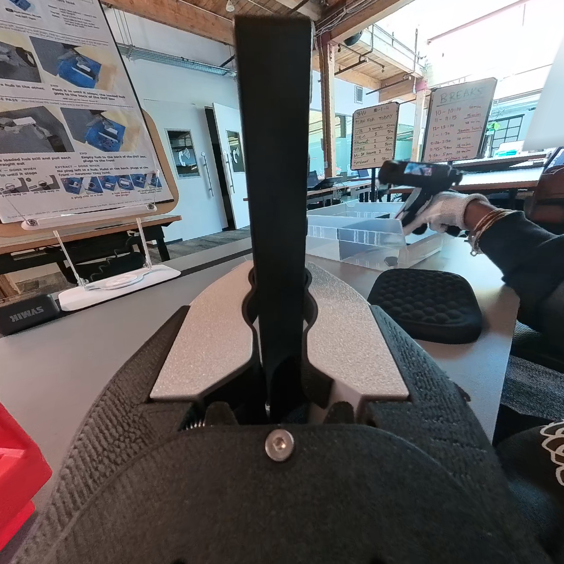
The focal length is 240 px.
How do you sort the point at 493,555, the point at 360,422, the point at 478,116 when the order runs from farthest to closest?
the point at 478,116, the point at 360,422, the point at 493,555

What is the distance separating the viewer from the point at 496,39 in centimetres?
438.0

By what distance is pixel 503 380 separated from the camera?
20.3 centimetres

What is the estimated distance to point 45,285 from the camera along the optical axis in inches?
118.37

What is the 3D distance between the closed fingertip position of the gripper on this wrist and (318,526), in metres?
0.116

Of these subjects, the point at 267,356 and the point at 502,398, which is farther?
the point at 502,398

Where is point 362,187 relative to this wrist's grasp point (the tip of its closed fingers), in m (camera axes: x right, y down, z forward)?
(1.213, -1.426, 3.442)

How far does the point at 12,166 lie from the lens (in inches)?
15.72

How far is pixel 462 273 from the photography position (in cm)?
40.7

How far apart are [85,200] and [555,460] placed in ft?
2.261

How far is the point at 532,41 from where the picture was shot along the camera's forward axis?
13.364ft

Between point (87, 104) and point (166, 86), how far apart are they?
495.0 cm

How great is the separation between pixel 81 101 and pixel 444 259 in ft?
2.538

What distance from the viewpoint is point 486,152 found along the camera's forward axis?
4.077 meters

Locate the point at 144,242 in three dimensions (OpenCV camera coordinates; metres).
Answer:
(-0.333, -0.096, 0.573)

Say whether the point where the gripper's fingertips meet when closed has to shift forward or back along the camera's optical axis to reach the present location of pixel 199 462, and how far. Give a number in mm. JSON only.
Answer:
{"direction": "back", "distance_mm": 97}

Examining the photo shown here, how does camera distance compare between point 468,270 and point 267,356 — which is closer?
point 267,356

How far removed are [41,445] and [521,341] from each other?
51.8 centimetres

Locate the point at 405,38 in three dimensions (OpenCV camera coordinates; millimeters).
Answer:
(2590, -5090, 4949)

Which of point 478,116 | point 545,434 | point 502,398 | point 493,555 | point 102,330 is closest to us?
point 493,555

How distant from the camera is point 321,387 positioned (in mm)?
70

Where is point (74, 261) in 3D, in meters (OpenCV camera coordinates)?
(-1.324, -0.130, 1.509)

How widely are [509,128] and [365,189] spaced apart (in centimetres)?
331.6

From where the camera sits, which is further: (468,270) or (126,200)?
(126,200)

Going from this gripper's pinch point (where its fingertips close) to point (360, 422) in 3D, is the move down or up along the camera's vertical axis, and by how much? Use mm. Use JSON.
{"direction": "down", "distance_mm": 48}

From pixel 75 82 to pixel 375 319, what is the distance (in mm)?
689

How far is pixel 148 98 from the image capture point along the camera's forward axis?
12.866 ft
